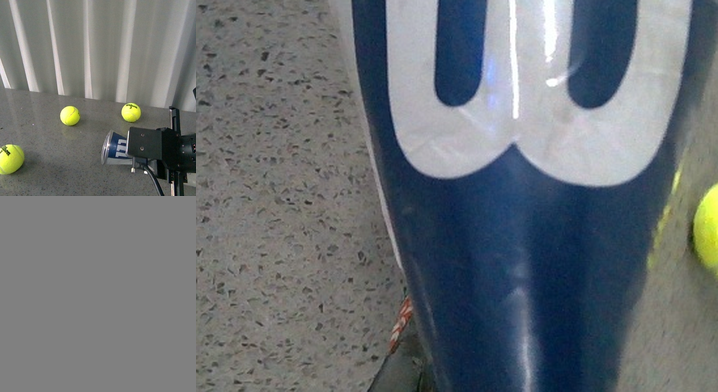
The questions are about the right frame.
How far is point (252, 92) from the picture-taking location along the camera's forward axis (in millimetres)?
162

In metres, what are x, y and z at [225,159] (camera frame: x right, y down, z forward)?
(-0.071, -0.011, 0.155)

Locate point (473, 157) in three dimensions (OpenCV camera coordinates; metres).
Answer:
(0.002, -0.004, 0.062)

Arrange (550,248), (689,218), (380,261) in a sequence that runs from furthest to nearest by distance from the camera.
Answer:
(689,218) > (380,261) > (550,248)

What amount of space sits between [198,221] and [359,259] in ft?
0.181

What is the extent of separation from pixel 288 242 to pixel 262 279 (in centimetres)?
1.5

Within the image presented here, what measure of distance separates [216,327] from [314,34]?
0.101 m

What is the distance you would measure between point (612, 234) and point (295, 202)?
0.416 feet

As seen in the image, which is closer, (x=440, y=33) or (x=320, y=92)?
(x=440, y=33)

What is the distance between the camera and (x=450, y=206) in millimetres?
63

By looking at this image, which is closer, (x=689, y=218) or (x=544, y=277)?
(x=544, y=277)

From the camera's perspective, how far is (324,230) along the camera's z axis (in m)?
0.174

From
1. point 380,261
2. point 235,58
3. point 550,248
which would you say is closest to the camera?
point 550,248

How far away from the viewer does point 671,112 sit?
6.8 centimetres

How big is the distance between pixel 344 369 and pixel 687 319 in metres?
0.213

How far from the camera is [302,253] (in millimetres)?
168

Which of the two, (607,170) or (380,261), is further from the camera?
(380,261)

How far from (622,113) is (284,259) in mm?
129

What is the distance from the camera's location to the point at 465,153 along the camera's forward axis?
6.2 cm

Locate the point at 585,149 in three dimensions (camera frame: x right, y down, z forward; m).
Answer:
(0.015, -0.005, 0.062)

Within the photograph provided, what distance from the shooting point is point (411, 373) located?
0.256 feet

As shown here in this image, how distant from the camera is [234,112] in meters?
0.158

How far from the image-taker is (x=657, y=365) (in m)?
0.283
